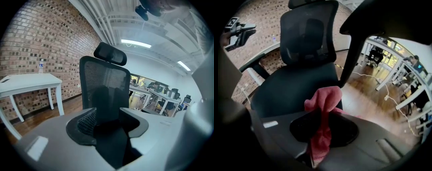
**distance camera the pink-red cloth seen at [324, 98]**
11.0 centimetres

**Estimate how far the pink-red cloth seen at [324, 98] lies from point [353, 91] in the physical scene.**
81.7 centimetres

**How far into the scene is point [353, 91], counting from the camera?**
77.2 centimetres

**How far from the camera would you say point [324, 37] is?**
24.7 centimetres

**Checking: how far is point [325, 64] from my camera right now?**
33.7 centimetres

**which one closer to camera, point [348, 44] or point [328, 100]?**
point [328, 100]

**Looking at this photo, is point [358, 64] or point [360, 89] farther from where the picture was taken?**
point [358, 64]

